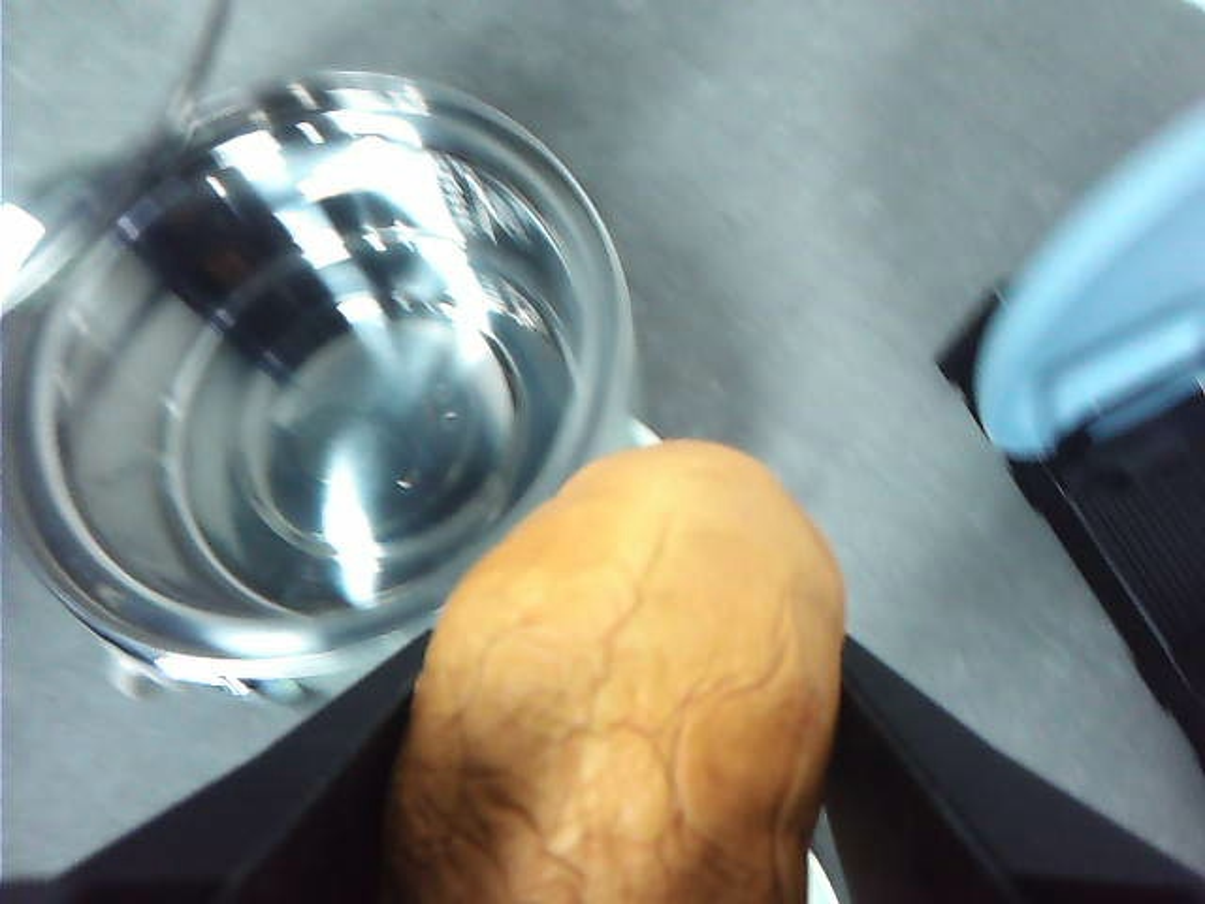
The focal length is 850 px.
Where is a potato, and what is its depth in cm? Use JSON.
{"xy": [633, 688], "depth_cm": 8.5}
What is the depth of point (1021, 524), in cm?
41.9
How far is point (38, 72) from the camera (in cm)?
52.4
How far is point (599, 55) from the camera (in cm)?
51.4
